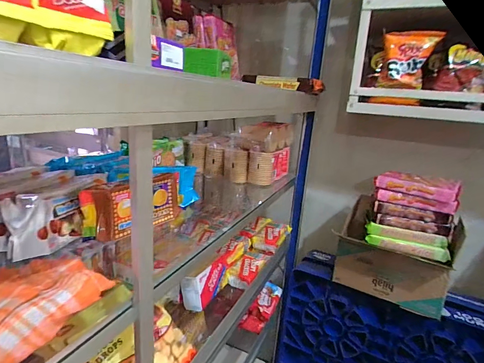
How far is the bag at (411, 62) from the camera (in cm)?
81.9
